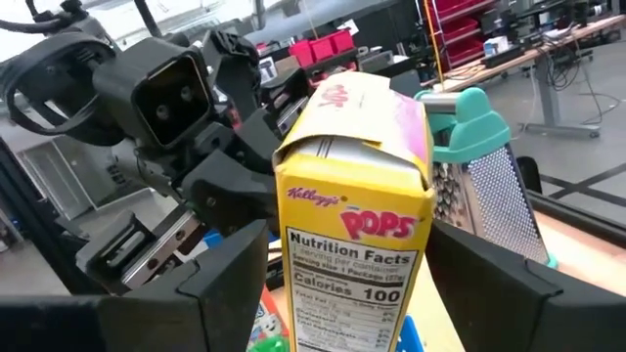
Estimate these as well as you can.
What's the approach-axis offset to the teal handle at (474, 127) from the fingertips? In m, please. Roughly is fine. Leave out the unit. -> 0.23
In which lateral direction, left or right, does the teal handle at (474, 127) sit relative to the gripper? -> right
